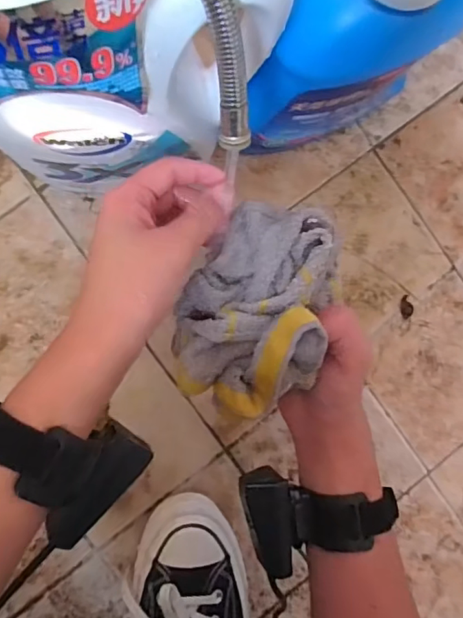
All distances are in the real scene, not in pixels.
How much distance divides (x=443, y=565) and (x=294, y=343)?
38.8 cm

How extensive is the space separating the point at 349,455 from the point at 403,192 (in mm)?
291

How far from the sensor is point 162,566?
44.0 cm

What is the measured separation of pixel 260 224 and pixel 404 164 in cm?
27.9

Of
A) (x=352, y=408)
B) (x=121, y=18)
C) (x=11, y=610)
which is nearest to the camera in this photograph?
(x=121, y=18)

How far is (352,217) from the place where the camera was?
20.29 inches

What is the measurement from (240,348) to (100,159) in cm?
15.8

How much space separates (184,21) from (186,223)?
10.4 cm

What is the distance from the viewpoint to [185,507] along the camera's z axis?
448 millimetres

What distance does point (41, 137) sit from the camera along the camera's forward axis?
11.37 inches

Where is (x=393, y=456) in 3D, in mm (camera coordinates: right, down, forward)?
(161, 146, 529)

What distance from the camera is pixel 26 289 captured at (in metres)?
0.452

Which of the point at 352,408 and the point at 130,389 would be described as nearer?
the point at 352,408

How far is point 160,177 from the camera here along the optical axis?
0.300m

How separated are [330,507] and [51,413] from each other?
21.3cm

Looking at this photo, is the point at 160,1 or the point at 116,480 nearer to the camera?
the point at 160,1

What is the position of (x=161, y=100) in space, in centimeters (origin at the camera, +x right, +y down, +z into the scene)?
(-3.7, -11.1, 26.3)

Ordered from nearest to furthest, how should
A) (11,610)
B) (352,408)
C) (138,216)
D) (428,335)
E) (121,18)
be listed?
(121,18)
(138,216)
(352,408)
(11,610)
(428,335)

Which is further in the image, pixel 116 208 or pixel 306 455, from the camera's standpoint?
pixel 306 455

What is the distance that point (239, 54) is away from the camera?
0.234m

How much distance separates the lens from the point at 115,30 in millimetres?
203

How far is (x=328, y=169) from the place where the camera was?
1.667 feet

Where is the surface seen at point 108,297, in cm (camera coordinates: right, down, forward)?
(-6.5, -0.6, 26.5)
